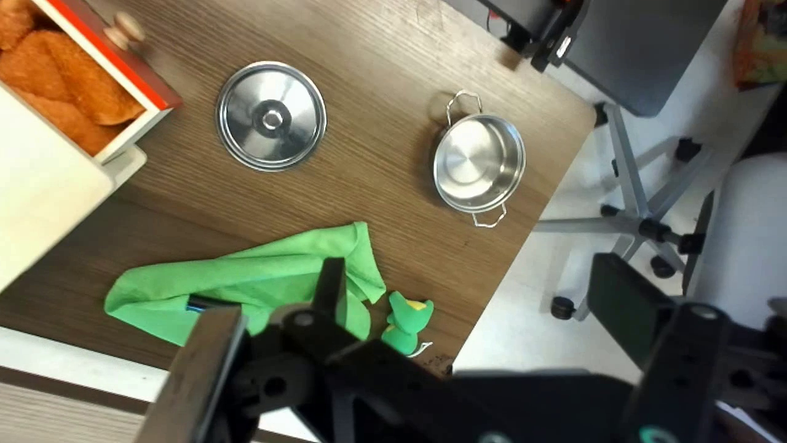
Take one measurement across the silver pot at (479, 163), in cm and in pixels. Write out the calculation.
Real size: about 10.0 cm
Edge pixels: (436, 150), (524, 171)
Size in pixels = sqrt((524 - 436)^2 + (171 - 150)^2) = 90 px
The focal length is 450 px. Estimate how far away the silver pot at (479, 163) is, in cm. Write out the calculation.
Distance from the camera = focal length * real size / size in pixels = 450 * 10.0 / 90 = 50.0 cm
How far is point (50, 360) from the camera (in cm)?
44.7
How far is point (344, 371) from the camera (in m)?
0.091
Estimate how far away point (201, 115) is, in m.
0.410
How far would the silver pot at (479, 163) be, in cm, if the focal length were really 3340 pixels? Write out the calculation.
Distance from the camera = focal length * real size / size in pixels = 3340 * 10.0 / 90 = 371.1 cm
